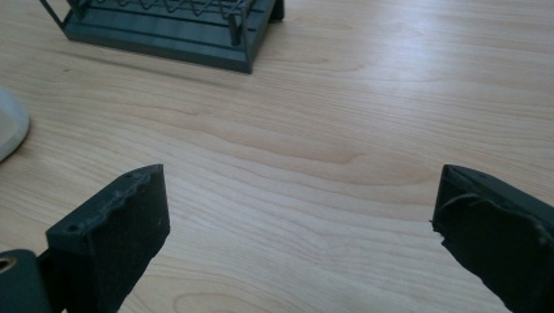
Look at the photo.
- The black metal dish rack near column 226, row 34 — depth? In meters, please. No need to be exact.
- 0.26 meters
